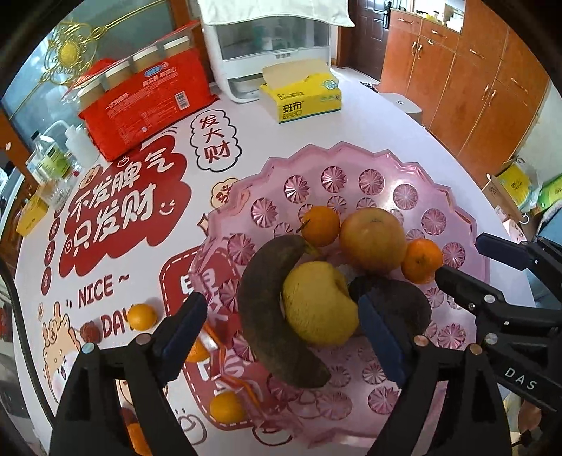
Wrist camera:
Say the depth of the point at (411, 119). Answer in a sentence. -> The z-distance from the camera to the point at (411, 119) is 0.352 metres.
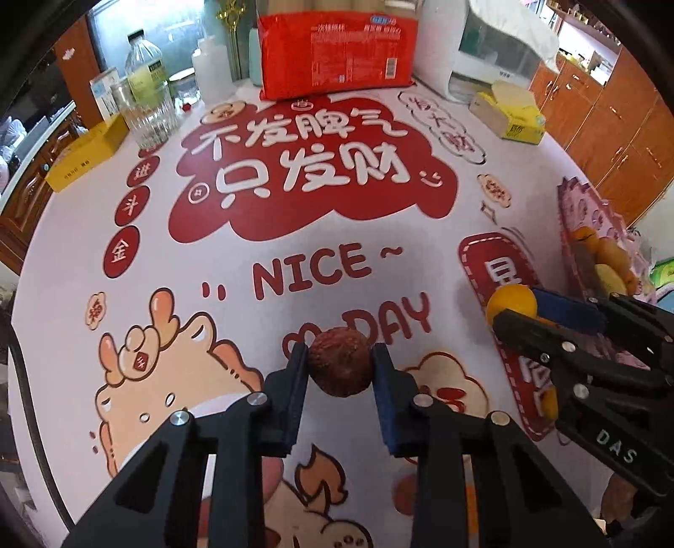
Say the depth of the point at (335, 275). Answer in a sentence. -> The z-distance from the camera to the point at (335, 275) is 0.201 metres.
